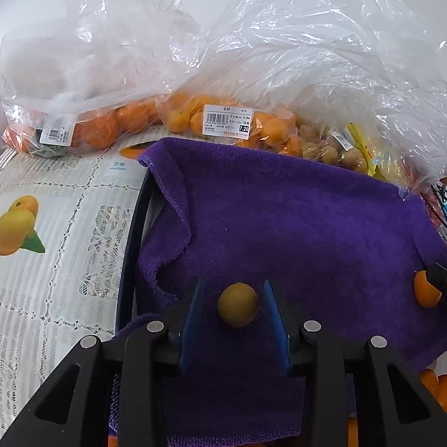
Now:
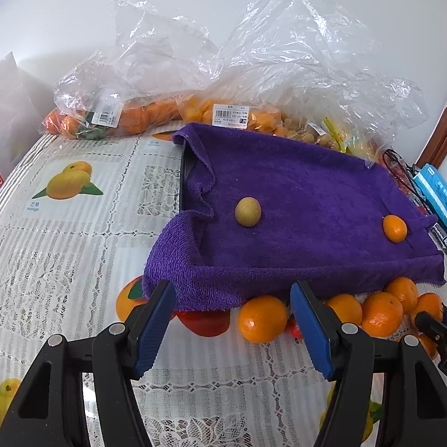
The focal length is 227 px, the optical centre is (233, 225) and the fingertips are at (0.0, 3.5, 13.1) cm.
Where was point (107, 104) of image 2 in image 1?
[57, 117]
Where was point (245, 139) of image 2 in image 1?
[242, 161]
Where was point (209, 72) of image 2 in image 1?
[186, 62]
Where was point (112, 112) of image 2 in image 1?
[63, 126]
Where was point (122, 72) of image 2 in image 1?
[75, 72]
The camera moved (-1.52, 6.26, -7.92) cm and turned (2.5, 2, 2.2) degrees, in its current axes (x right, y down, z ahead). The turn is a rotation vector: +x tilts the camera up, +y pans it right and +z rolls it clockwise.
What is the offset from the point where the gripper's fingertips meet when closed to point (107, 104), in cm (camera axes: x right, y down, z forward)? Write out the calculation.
Match in image 1: (57, 117)
Lens distortion: too large to triangulate
Depth ≈ 22.3 cm
Right of the camera ≈ -16.0 cm
Down from the camera ≈ -15.3 cm
From the fingertips = (right, down, depth) - fingertips = (-16.0, -15.3, 22.3) - (0.0, 3.5, 13.1) = (-16.0, -18.8, 9.2) cm
Would closing now pinch that exact spot? no
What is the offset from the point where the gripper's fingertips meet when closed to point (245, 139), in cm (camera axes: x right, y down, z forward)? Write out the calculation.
Match in image 1: (242, 161)
Lens distortion: too large to triangulate
Depth ≈ 27.8 cm
Right of the camera ≈ 1.5 cm
Down from the camera ≈ -11.2 cm
From the fingertips = (right, down, depth) - fingertips = (1.5, -11.2, 27.8) - (0.0, 3.5, 13.1) = (1.5, -14.7, 14.7) cm
Would closing now pinch that exact spot? no
